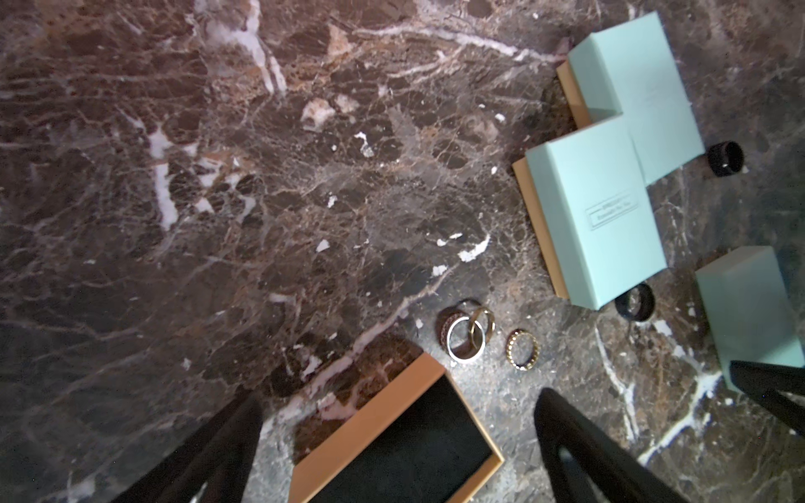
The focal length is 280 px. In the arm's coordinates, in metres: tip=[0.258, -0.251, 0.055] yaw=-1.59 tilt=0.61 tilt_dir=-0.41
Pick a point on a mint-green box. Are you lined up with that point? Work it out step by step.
Mint-green box: pixel (621, 61)
Where the gripper would land if lowered straight down: (372, 363)
Offset right in the picture ≈ 0.126 m
Offset up in the picture ≈ 0.143 m
Picture right, in the arm's axes = (cos(yaw), sin(yaw)) = (cos(-1.59), sin(-1.59)) = (-0.019, -1.000)
Picture up, in the arm's axes = (-sin(yaw), cos(yaw)) = (1.000, -0.019)
Move = offset right × picture right + offset up × picture up = 0.126 × (-0.019, -1.000) + 0.143 × (1.000, -0.019) = (0.141, -0.129) m
New position = tip + move = (0.258, -0.251) + (0.141, -0.129) = (0.399, -0.380) m
Distance to move = √(0.141² + (-0.129)²) = 0.191 m
Lined up (within 0.02 m)? 0.191 ≥ 0.02, so no
